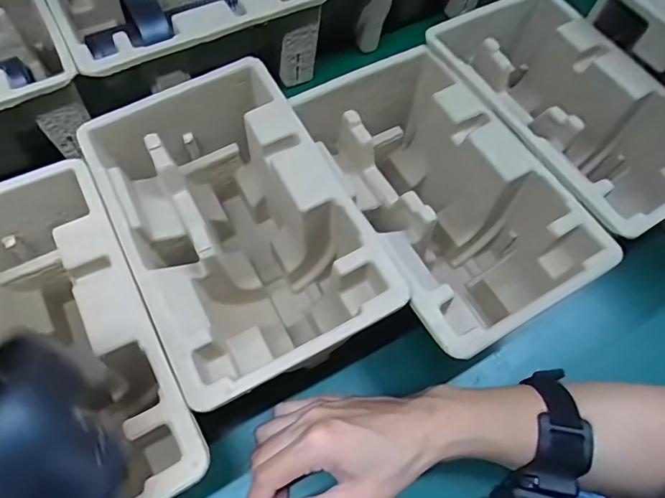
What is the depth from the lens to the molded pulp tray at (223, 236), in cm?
36.3
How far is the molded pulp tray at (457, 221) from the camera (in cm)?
38.0
